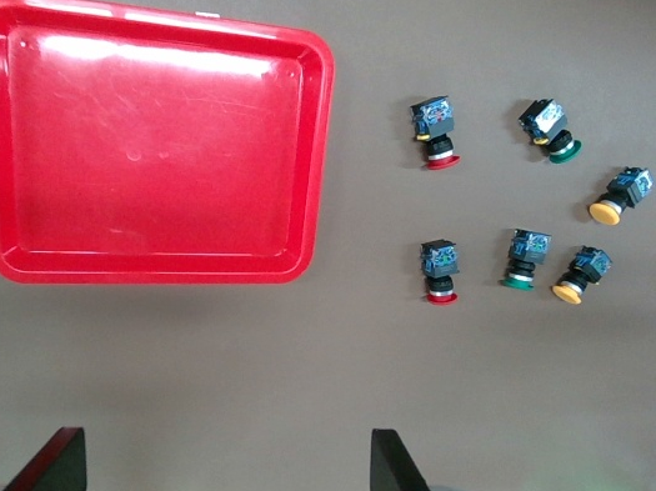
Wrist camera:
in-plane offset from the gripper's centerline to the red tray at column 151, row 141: Left: 4.0 inches and up: 5.9 inches.
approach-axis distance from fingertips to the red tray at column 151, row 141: 13.5 inches.
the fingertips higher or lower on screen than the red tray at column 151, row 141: Lower.
